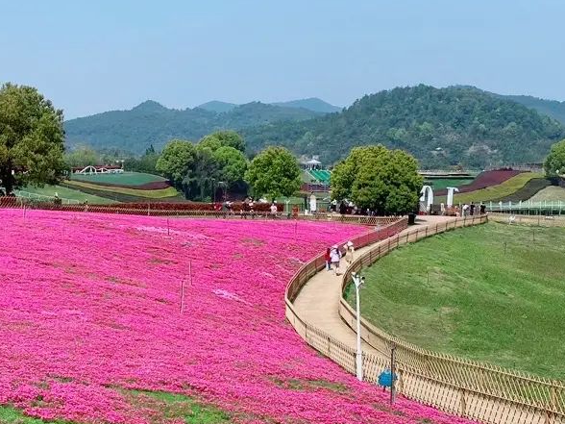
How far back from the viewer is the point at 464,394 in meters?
29.0

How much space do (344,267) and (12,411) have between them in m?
40.3

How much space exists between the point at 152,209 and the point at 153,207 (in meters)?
1.02

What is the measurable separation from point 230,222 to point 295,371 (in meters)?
46.1

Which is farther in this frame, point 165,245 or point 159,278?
point 165,245

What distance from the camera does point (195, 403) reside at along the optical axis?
20338 mm

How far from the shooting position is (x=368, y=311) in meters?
48.0

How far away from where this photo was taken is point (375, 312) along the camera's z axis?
48229 millimetres

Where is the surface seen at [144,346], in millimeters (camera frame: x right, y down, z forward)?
(-4452, 4341, 25858)

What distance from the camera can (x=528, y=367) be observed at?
141ft

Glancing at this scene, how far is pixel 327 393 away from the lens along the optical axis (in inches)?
971

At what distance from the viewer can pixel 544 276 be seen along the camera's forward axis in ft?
233

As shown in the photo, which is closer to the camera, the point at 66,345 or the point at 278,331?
the point at 66,345

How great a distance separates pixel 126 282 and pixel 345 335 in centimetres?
1069

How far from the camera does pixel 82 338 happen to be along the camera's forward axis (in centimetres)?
2513

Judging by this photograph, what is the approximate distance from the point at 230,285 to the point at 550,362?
17.3 m

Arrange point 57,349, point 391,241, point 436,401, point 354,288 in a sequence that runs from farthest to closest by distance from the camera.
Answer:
point 391,241, point 354,288, point 436,401, point 57,349

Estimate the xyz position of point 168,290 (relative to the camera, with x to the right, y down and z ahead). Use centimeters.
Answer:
(-563, 389, 3966)

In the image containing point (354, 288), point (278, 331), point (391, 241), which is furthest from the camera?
point (391, 241)

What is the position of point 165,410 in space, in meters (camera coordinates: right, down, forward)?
(-2.81, 4.75, 19.31)

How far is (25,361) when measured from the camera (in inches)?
834

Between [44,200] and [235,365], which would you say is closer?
[235,365]

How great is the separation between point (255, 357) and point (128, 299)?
26.9ft
